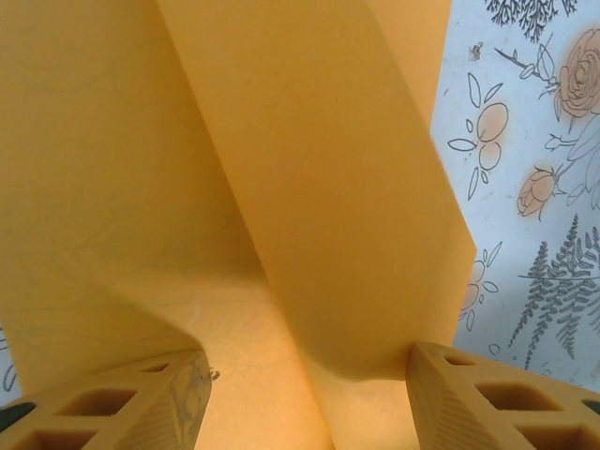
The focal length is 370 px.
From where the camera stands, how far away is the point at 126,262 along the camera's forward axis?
0.246ft

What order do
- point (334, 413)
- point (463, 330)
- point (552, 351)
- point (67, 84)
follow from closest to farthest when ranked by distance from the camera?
1. point (67, 84)
2. point (334, 413)
3. point (463, 330)
4. point (552, 351)

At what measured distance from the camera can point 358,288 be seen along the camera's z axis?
93 mm

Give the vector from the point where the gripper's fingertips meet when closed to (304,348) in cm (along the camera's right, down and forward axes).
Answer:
(0.0, -0.1, 0.7)

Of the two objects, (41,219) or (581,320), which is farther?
(581,320)

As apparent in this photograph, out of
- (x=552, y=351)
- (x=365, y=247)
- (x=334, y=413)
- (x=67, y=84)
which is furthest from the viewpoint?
(x=552, y=351)

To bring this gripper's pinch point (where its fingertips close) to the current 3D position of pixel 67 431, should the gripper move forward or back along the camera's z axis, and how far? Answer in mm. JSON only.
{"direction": "back", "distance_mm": 35}

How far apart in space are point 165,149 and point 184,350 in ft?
0.16

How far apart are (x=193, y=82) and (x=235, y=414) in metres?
0.09

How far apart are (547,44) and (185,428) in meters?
0.14

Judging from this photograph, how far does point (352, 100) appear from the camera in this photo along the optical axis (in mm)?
80

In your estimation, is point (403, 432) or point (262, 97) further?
point (403, 432)

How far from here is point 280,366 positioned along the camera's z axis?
0.340 feet

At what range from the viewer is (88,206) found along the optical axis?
0.07 metres

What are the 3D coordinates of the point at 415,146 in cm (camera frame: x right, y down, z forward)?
(2.9, -1.9, 9.0)

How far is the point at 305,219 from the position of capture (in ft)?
0.28

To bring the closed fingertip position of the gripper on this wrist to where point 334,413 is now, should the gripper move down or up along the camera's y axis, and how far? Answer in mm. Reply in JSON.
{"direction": "down", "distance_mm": 23}

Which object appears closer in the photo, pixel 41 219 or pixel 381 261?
pixel 41 219

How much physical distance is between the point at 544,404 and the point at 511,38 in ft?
0.30

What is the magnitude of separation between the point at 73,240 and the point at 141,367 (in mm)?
31

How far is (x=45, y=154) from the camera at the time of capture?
63mm

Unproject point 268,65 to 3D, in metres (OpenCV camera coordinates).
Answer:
(-0.005, -0.031, 0.071)

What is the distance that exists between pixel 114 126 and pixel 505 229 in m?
0.12

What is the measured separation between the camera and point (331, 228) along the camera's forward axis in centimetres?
8.6

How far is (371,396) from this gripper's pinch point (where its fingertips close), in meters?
0.03

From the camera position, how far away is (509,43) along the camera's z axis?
3.92 inches

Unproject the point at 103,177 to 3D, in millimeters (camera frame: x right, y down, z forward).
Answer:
(-36, -9, 68)
